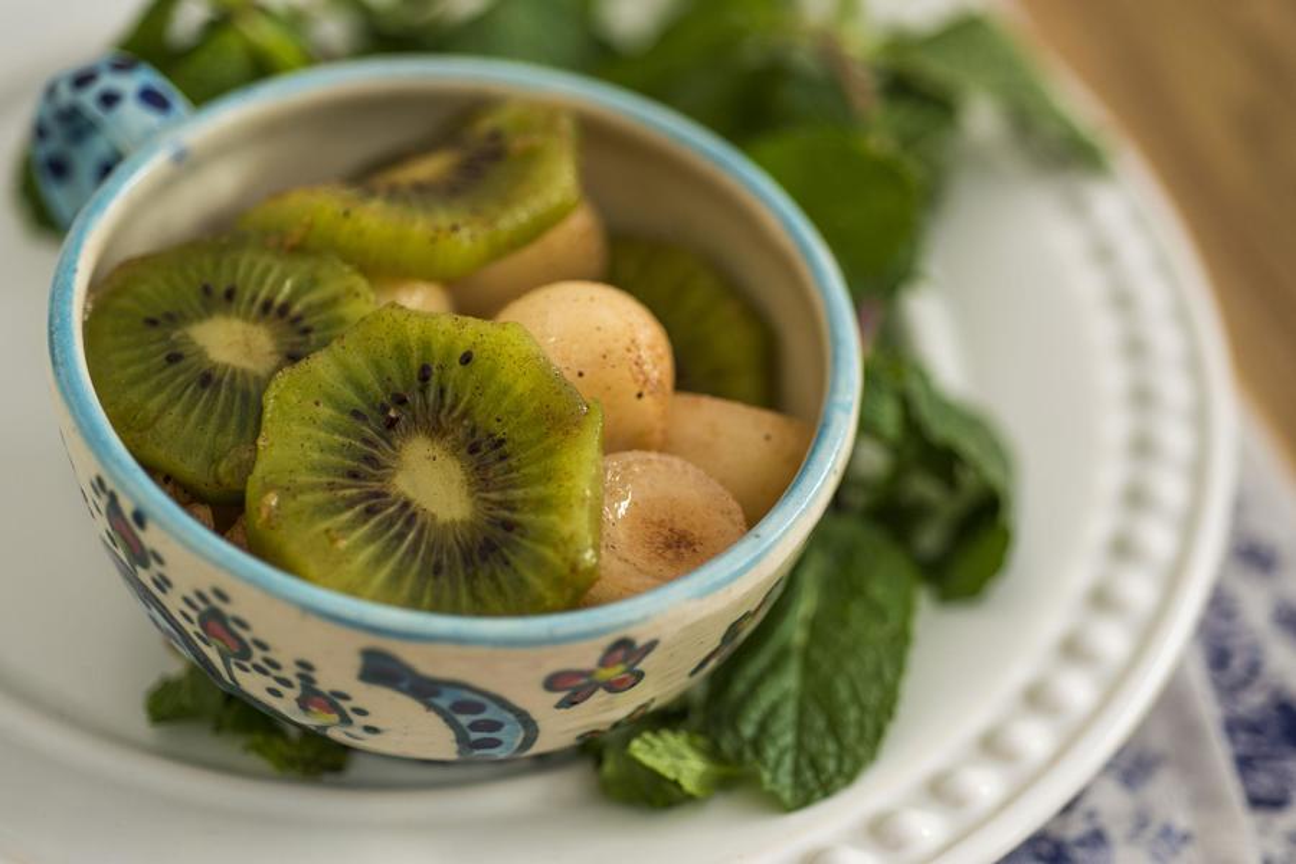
distance camera the kiwi slice at x=431, y=470
Give it in inches. Answer in JSON. Answer: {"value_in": 11.3}
camera to the fruit salad at x=448, y=383 distance pls
Give it in inches. Answer in JSON. Answer: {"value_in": 11.3}
How far does pixel x=478, y=536 lie from the point of view of this shot, in inches? Answer in JSON. Answer: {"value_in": 11.1}
Let me know the depth of the pale melon ball at x=605, y=356. Give it in inches. Answer in JSON. Answer: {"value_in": 11.9}
How far is pixel x=304, y=573 from where the picture was taken, in inches? Answer in JSON. Answer: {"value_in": 10.7}
What is the distance between the camera and pixel x=134, y=347, in inches? Answer in JSON. Answer: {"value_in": 11.6}
Please tell me the depth of pixel x=686, y=205 as seen from the camera. Give it in inches. Answer in JSON. Answer: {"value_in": 13.3}
